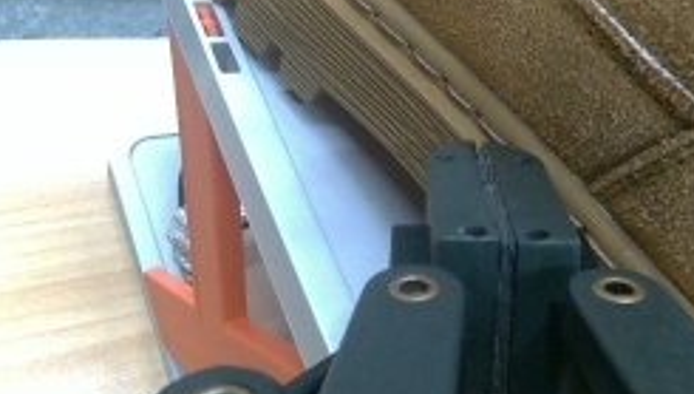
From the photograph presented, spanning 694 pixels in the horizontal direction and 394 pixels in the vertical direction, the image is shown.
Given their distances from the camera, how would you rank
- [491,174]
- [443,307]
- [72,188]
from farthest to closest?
[72,188], [491,174], [443,307]

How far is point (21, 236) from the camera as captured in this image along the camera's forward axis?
292 mm

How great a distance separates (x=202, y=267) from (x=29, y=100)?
0.201 metres

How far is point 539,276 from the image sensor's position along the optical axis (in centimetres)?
7.9

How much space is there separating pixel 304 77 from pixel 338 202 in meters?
0.029

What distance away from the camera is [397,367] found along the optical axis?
62mm

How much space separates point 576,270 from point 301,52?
82mm

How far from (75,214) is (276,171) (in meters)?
0.205

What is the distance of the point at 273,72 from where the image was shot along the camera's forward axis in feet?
0.484

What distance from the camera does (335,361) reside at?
0.210ft

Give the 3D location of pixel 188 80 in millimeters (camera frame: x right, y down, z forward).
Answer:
(-41, -31, 169)

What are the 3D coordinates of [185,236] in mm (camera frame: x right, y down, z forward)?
(-65, 16, 265)

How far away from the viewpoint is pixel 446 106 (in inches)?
3.99

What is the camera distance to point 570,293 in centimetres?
7.2

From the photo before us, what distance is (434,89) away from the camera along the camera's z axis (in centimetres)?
10.8

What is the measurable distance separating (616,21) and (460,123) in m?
0.029

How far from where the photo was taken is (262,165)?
132 millimetres

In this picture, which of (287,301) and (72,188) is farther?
(72,188)

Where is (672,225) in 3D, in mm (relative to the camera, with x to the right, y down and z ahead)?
(46, 4, 81)

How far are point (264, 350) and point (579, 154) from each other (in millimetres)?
99

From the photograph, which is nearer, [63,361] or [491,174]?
[491,174]

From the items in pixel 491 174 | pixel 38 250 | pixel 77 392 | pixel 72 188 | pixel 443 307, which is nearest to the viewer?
pixel 443 307
